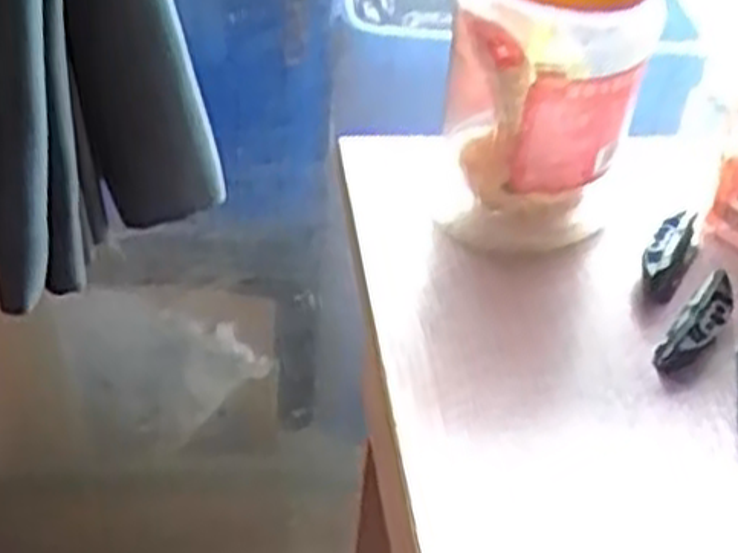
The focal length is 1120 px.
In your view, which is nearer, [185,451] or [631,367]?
[631,367]

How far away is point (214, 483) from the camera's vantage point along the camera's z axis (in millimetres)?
1477

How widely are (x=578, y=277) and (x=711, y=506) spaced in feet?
0.54

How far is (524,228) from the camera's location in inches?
23.79

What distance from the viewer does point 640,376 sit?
21.36 inches

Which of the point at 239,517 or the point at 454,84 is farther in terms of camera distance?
the point at 239,517

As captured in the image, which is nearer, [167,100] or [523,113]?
[523,113]

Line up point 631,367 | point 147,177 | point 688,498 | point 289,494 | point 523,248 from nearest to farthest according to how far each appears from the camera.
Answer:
point 688,498
point 631,367
point 523,248
point 147,177
point 289,494

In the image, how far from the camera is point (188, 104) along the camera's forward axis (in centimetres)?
62.2

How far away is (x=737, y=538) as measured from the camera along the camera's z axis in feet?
1.54

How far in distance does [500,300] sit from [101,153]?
0.31 metres

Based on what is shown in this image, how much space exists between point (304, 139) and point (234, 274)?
0.940ft

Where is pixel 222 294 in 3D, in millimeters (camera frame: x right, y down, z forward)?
(-176, 21, 1352)

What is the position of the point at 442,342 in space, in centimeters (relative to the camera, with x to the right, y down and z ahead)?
(3.6, 3.3, 54.6)

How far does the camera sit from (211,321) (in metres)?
1.35

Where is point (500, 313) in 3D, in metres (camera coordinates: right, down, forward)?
(0.068, 0.019, 0.572)

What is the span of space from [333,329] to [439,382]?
737 mm

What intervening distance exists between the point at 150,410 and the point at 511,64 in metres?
0.97

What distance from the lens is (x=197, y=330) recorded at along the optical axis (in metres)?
1.34

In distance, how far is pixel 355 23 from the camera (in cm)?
111.7

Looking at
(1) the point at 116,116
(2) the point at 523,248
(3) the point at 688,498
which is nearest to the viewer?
(3) the point at 688,498

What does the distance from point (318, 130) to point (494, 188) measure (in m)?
0.52

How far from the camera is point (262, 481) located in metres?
1.45
